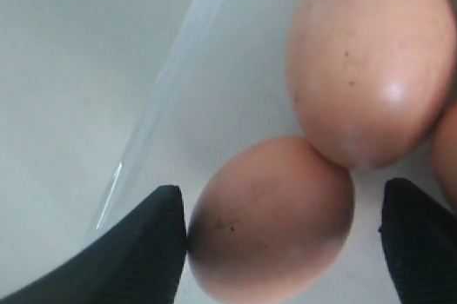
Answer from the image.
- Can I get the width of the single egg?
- About 3.7 cm, judging by the image.
